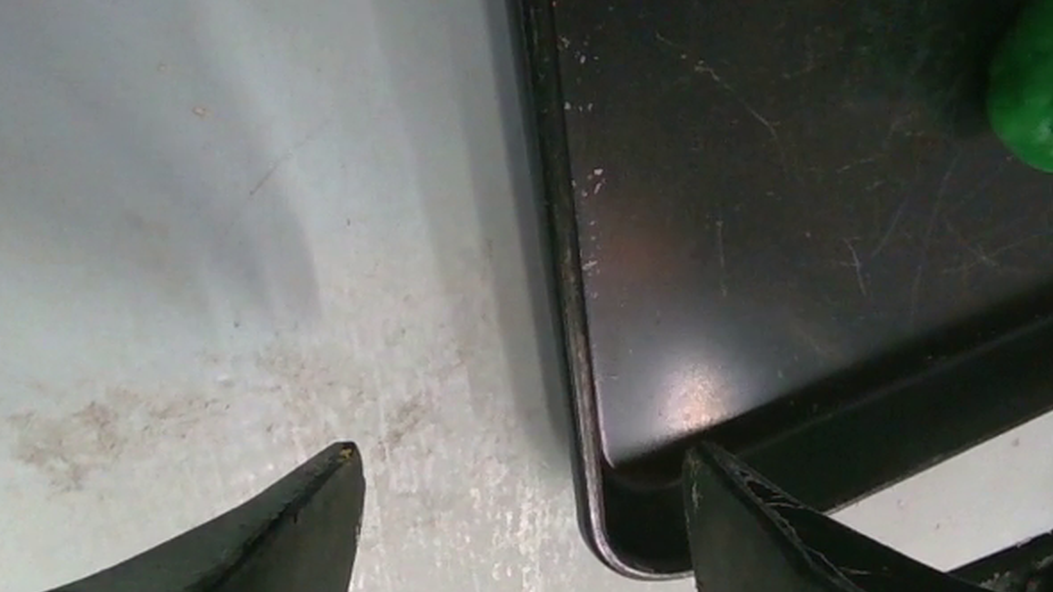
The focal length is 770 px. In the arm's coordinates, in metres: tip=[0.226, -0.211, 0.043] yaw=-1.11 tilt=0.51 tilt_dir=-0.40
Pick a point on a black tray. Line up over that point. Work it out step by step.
Black tray: pixel (852, 293)
Spot straight below the gripper: (458, 363)
Gap right in the picture ≈ 0.118 m
Gap up in the picture ≈ -0.004 m
Picture right, in the arm's axes = (cos(yaw), sin(yaw)) = (cos(-1.11), sin(-1.11)) = (0.445, -0.896)
Picture up, in the arm's axes = (-sin(yaw), cos(yaw)) = (0.896, 0.445)
Move = gap right × picture right + gap up × picture up = 0.118 × (0.445, -0.896) + (-0.004) × (0.896, 0.445) = (0.049, -0.108) m
Target = tip + move = (0.226, -0.211) + (0.049, -0.108) = (0.275, -0.319) m
Length of the move = √(0.049² + (-0.108)²) = 0.119 m
Lined up to begin with (within 0.02 m)? 0.119 ≥ 0.02, so no
